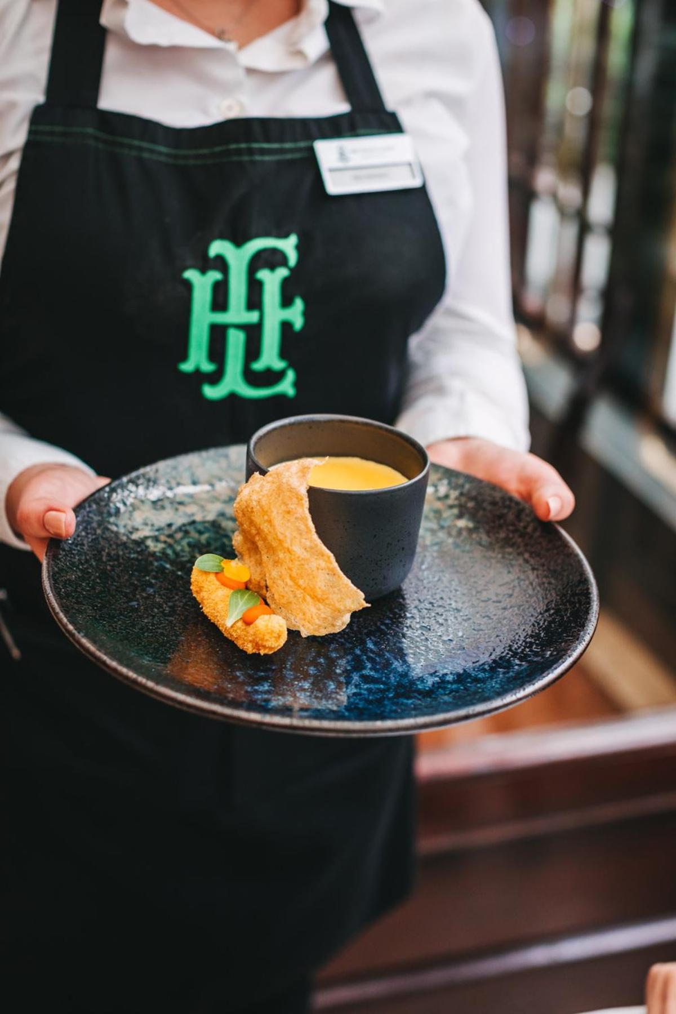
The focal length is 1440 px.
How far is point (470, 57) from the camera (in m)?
0.966
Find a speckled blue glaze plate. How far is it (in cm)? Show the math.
Pixel: (351, 676)
Endpoints: (47, 587), (590, 628)
Apparent size = √((590 − 47)² + (628 − 587)²) = 545 px
Actual size ≈ 28.4 cm
Distance from the camera = focal length × actual size / apparent size = 1440 × 28.4 / 545 = 75.0 cm
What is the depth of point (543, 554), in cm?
80.1
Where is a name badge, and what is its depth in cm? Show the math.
Pixel: (368, 163)
Endpoints: (319, 164), (419, 164)
Apparent size = 419 − 319 = 100 px
Actual size ≈ 6.4 cm
Distance from the camera = focal length × actual size / apparent size = 1440 × 6.4 / 100 = 92.2 cm
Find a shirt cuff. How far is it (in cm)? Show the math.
Pixel: (462, 420)
Endpoints: (400, 413), (527, 429)
Apparent size = √((527 − 400)² + (429 − 413)²) = 128 px
Actual size ≈ 8.5 cm
Distance from the camera = focal length × actual size / apparent size = 1440 × 8.5 / 128 = 95.6 cm
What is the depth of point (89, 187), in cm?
87.6
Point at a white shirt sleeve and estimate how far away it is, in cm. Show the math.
Pixel: (474, 300)
Endpoints: (462, 434), (487, 17)
Apparent size = √((487 − 462)² + (434 − 17)²) = 418 px
Actual size ≈ 29.4 cm
Distance from the camera = focal length × actual size / apparent size = 1440 × 29.4 / 418 = 101.3 cm
